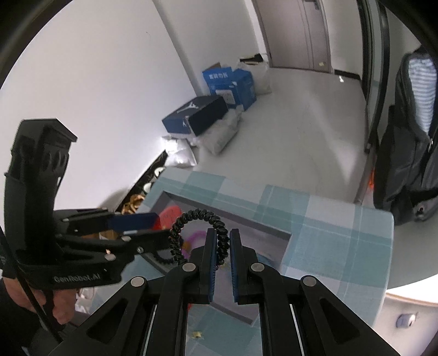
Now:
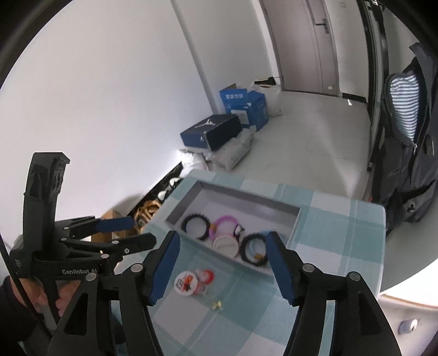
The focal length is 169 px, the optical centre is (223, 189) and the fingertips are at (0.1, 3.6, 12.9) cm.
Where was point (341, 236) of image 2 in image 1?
[342, 256]
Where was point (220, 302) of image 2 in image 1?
[199, 332]
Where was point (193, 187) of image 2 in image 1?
[161, 197]
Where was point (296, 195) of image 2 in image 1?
[288, 201]
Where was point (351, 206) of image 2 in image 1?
[355, 216]
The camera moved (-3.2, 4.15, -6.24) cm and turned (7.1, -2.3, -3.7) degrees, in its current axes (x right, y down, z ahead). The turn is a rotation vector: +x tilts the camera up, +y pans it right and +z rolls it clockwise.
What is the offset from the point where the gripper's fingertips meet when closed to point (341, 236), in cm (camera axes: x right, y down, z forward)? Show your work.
Match in image 1: (342, 256)
Lens distortion: too large to triangulate
Depth by eye ~ 20.7 cm
Right of the camera ~ 18.3 cm
Down from the camera ~ 7.2 cm
From the fingertips = (right, down, depth) - fingertips = (18.3, 7.2, 20.7) - (0.1, 3.6, 12.9) = (18.2, 3.6, 7.8) cm
Between the fingers? no
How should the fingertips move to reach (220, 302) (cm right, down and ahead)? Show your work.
Match in image 1: (199, 332)
Lens distortion: too large to triangulate
Depth by eye ~ 19.6 cm
Right of the camera ~ -0.4 cm
Down from the camera ~ 15.5 cm
From the fingertips = (right, down, depth) - fingertips = (-0.4, 15.5, 19.6) - (0.1, 3.6, 12.9) = (-0.5, 11.9, 6.7) cm
Between the fingers? no
